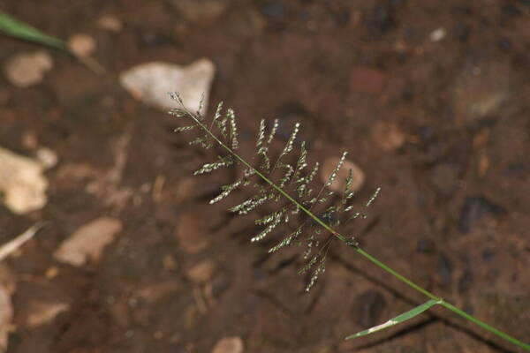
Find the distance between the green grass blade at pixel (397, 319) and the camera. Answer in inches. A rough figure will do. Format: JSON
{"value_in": 7}
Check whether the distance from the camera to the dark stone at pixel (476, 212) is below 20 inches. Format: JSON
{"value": true}
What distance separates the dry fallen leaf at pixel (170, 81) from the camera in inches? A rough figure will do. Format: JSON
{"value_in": 11}
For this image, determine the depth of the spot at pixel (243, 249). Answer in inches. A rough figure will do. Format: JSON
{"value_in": 9}
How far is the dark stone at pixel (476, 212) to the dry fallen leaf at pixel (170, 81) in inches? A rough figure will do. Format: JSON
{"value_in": 5}
